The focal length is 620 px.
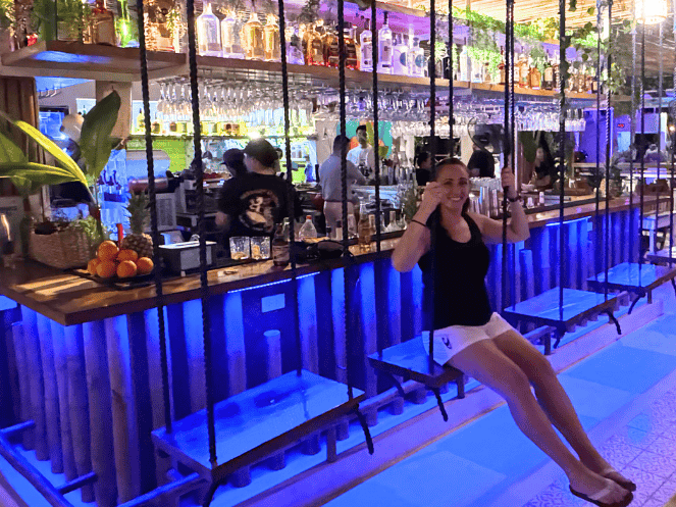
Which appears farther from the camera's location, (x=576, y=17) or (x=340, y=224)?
(x=576, y=17)

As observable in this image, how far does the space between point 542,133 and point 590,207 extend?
6.17 feet

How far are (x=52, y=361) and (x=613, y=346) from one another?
400 centimetres

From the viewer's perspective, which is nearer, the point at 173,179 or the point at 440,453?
the point at 440,453

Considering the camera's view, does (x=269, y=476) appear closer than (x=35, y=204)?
Yes

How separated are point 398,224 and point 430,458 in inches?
56.5

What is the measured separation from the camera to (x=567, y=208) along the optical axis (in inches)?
191

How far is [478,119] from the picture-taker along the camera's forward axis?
568 cm

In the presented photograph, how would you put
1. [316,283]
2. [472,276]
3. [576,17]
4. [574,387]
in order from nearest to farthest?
[472,276] < [316,283] < [574,387] < [576,17]

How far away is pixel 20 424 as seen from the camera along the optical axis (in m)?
3.51

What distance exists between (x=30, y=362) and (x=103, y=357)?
801 mm

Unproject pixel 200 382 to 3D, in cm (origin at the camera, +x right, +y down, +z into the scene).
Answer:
(-59, 57, 301)

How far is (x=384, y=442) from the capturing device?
3355 mm

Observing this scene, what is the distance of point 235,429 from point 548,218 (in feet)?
9.77

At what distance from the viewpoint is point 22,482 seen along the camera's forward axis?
10.7 ft

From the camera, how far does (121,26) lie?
3.13m

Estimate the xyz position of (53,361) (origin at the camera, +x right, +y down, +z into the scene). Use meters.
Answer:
(-1.24, 0.47, 3.08)

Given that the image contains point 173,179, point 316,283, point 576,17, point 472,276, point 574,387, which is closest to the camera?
point 472,276

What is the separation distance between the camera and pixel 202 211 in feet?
6.95

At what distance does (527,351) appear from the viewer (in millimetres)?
2744

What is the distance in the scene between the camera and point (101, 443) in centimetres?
281

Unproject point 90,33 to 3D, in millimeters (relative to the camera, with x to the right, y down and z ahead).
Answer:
(-1069, -985, 2916)

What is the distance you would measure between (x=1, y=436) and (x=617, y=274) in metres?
3.75
